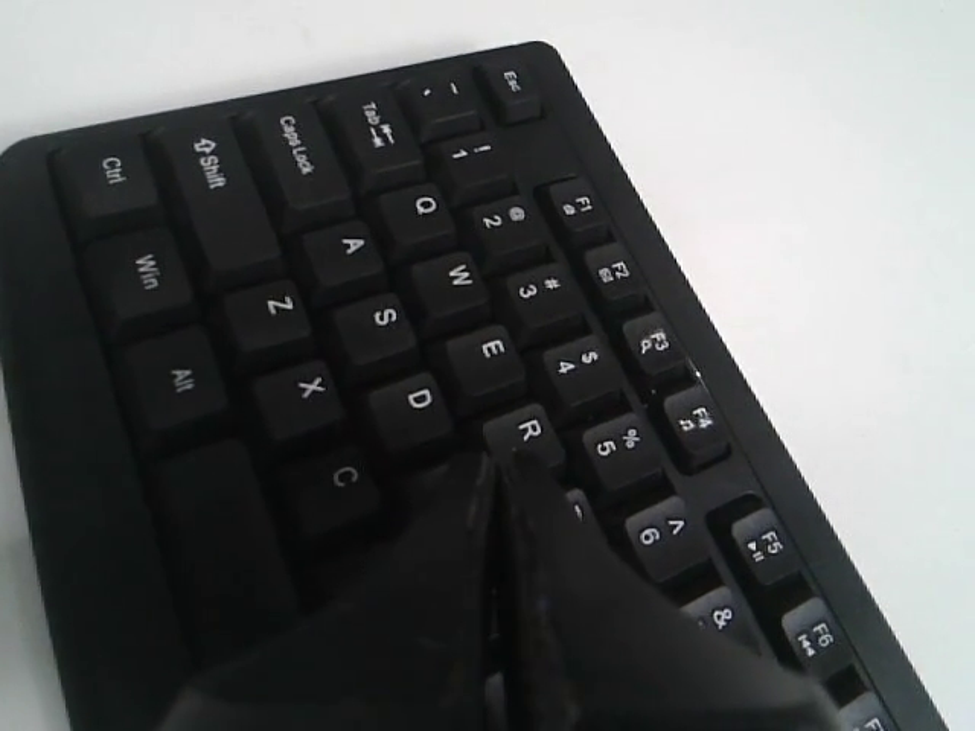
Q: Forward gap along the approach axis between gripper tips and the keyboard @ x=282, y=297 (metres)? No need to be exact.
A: The keyboard @ x=282, y=297 lies ahead of the gripper tips, along the gripper axis, by 0.05 metres.
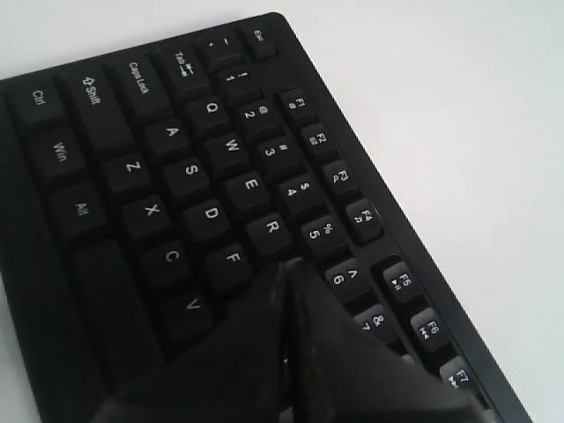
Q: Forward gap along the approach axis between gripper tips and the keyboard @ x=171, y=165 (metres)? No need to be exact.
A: The keyboard @ x=171, y=165 lies ahead of the gripper tips, along the gripper axis, by 0.06 metres.
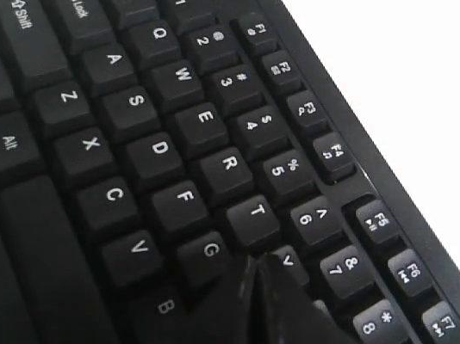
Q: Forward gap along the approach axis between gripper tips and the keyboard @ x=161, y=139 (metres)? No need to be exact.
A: The keyboard @ x=161, y=139 lies ahead of the gripper tips, along the gripper axis, by 0.04 metres.
